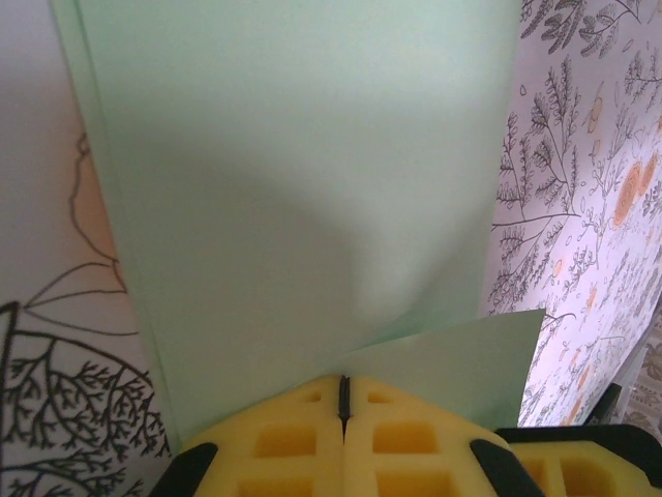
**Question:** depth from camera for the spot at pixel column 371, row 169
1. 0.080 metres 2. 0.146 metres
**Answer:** 1.

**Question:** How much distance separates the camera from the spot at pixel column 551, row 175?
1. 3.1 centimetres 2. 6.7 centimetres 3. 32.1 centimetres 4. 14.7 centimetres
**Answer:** 4.

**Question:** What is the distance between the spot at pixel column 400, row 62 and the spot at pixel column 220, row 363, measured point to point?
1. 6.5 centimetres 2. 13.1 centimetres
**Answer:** 1.

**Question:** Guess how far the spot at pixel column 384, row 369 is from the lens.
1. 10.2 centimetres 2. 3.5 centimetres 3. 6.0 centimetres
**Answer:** 1.

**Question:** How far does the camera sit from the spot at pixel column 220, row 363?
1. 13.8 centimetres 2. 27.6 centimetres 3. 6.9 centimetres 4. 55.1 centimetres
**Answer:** 3.

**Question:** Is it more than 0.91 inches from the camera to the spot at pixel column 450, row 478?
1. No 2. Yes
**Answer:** 2.

